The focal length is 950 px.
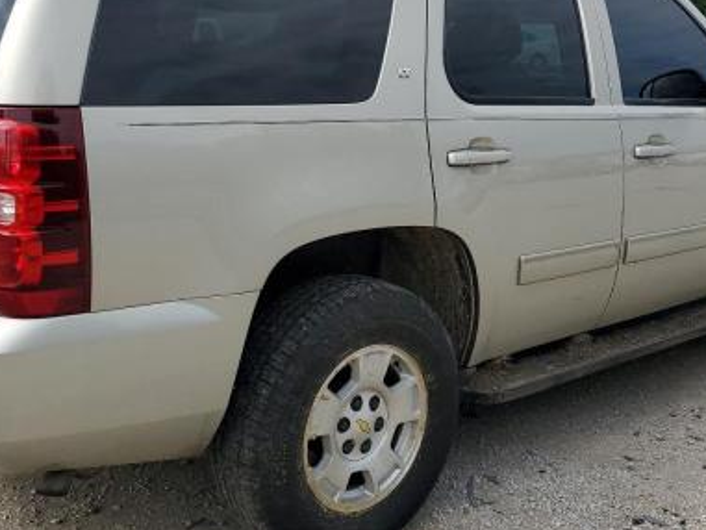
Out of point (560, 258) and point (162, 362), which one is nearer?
point (162, 362)

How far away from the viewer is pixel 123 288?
2366mm

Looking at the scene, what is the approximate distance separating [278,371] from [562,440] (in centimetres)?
168

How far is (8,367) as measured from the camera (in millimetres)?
2263

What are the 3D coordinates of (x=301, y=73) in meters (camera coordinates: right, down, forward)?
(-0.15, -0.56, 2.72)

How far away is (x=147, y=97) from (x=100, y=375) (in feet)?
2.31

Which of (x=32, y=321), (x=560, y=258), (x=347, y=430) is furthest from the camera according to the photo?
(x=560, y=258)

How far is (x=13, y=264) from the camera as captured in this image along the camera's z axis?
226 cm

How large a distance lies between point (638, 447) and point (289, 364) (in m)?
1.83

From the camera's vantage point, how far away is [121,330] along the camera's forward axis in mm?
2369

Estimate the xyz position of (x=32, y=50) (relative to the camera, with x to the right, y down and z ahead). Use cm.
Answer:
(-78, -52, 225)

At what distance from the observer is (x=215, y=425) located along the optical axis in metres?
2.64

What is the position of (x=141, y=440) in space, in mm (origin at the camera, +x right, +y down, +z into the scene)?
(-560, 462, 2542)

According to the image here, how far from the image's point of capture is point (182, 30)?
8.14ft

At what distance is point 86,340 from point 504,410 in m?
2.34

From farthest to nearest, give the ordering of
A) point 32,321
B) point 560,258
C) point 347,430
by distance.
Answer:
1. point 560,258
2. point 347,430
3. point 32,321

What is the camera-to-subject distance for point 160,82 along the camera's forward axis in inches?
94.9

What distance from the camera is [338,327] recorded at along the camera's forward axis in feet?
9.00

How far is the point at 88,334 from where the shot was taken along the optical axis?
2.33 m

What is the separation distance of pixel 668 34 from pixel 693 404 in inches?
65.1

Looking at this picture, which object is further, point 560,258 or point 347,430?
point 560,258

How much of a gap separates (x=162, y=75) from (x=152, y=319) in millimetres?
629

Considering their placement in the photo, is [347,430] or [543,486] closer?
[347,430]
